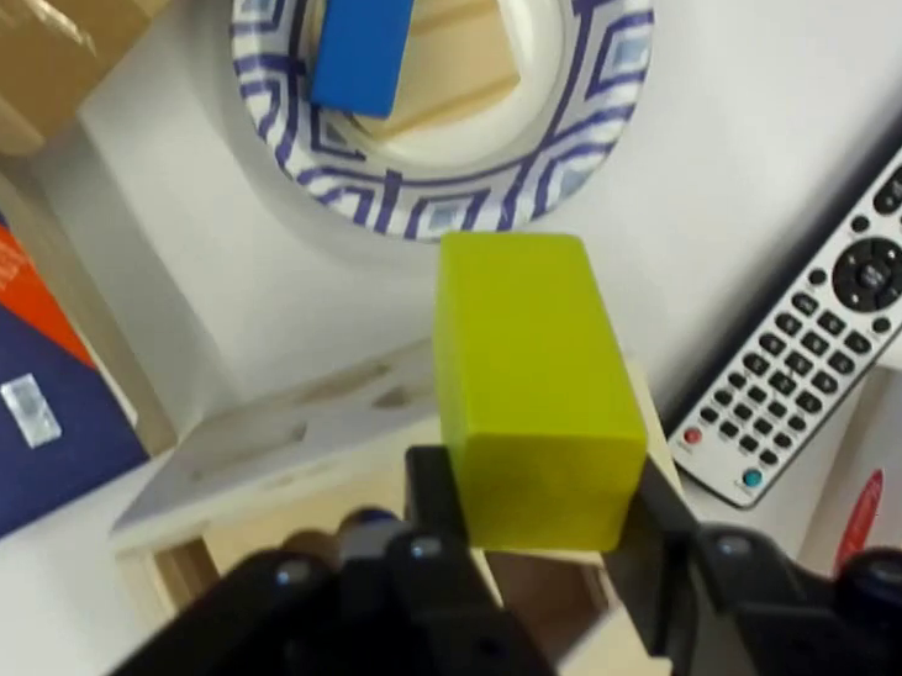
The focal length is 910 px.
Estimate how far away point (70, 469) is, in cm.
33.8
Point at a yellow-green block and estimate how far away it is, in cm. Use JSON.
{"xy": [541, 412], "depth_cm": 14.5}
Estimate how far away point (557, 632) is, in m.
0.276
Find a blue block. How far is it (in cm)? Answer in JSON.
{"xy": [359, 40], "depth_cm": 31.7}
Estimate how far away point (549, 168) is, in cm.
33.9
